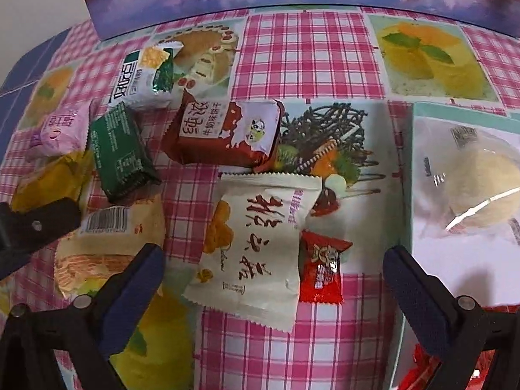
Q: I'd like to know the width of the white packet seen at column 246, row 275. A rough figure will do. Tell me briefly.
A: roughly 54 mm
